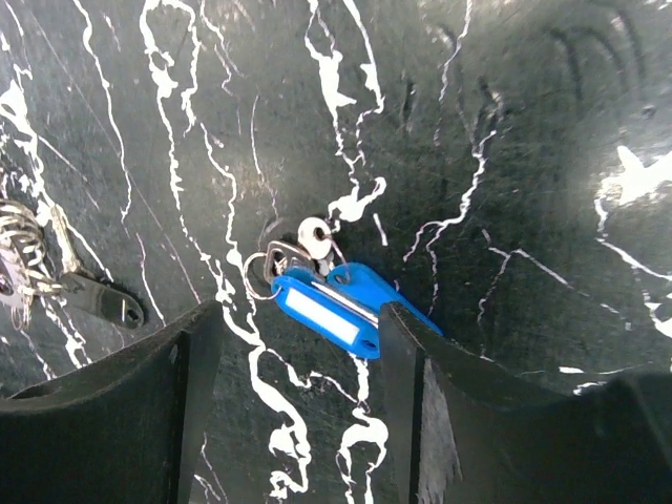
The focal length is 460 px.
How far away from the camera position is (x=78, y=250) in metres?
0.220

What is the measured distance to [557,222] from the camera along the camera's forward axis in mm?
128

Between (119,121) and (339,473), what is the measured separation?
0.180 m

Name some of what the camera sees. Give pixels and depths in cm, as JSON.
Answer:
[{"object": "small blue-headed key", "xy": [333, 308], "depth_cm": 16.2}]

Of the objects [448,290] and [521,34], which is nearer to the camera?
[521,34]

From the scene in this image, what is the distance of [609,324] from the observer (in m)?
0.134

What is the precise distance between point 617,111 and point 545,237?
3.7 cm

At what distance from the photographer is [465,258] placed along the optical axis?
0.143m

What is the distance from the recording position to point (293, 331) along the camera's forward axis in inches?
7.26

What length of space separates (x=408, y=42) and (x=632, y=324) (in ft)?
0.332

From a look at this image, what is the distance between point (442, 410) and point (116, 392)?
0.174 feet

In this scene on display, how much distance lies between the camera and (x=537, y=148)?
0.401ft

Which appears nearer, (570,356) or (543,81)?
(543,81)

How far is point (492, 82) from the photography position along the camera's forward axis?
4.72 inches

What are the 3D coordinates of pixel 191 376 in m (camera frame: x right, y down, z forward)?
(-0.034, 0.030, 0.107)

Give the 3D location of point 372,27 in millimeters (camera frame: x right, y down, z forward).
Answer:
(10, -62, 126)

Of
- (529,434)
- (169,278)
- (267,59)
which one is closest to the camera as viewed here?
(529,434)

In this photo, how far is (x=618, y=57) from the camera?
108 millimetres
